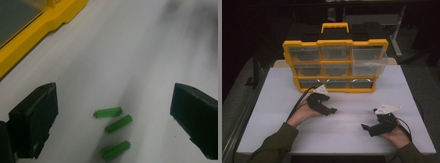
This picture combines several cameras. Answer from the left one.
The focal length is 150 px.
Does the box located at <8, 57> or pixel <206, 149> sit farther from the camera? the box located at <8, 57>
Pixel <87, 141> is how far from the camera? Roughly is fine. 13 cm
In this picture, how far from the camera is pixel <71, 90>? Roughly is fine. 15 cm
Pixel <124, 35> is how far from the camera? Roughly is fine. 20 cm
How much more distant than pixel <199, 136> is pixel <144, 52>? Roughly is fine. 12 cm
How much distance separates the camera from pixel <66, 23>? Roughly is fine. 20 cm
